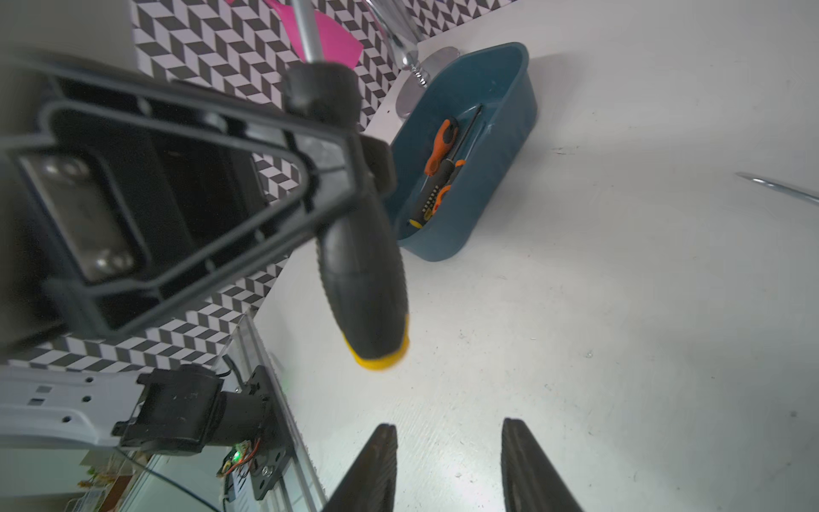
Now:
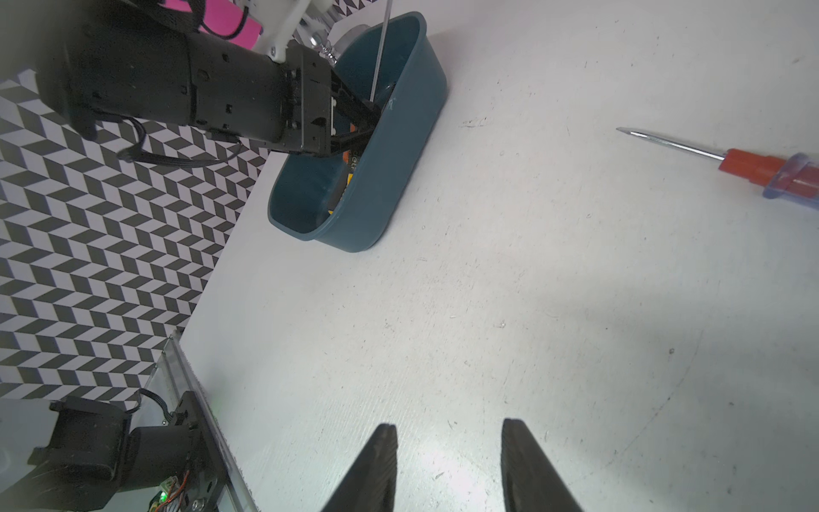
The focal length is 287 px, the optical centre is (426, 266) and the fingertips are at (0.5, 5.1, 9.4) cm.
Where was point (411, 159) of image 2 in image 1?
[495, 180]
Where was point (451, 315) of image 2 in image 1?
[531, 337]
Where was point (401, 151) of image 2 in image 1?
[489, 172]
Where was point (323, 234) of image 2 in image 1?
[407, 241]
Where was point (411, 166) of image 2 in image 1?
[494, 186]
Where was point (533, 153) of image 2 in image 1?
[632, 187]
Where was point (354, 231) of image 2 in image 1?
[434, 241]
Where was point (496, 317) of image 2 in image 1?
[582, 346]
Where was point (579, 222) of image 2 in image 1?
[681, 262]
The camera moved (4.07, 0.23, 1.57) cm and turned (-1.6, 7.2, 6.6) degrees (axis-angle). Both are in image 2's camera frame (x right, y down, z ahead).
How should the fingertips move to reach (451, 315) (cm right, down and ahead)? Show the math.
Match in image 1: (531, 337)
Lens distortion: small
With the camera's turn undone = (531, 337) rotated by (1.6, -7.2, -6.6) degrees = (498, 316)
Parallax in x = 498 − 451 = 47 px
Pixels from centre = 498 − 426 = 72 px
Depth = (focal length × move right − pixels from centre × move ahead) / parallax = (287 × 4.07 − 72 × 1.57) / 47 = (1168.09 − 113.04) / 47 = 1055.05 / 47 = 22.4 cm
Right of the camera ≈ 1.9 cm
Down from the camera ≈ 3.7 cm
Offset = (right, down, depth) − fingertips = (1.9, 3.7, 22.4) − (0.5, 5.1, 9.4) = (1.4, -1.4, 13.0) cm
Is that point where the fingertips would close? no
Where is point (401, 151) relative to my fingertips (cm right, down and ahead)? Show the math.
Match in image 1: (489, 172)
Lens distortion: small
With the camera's turn undone = (489, 172) rotated by (1.6, -7.2, -6.6) degrees = (441, 160)
Parallax in x = 441 − 401 = 40 px
Pixels from centre = 441 − 426 = 15 px
Depth = (focal length × move right − pixels from centre × move ahead) / parallax = (287 × 4.07 − 15 × 1.57) / 40 = (1168.09 − 23.55) / 40 = 1144.54 / 40 = 28.6 cm
Right of the camera ≈ -2.5 cm
Down from the camera ≈ -10.7 cm
Offset = (right, down, depth) − fingertips = (-2.5, -10.7, 28.6) − (0.5, 5.1, 9.4) = (-3.0, -15.8, 19.2) cm
Is that point where the fingertips would close? no
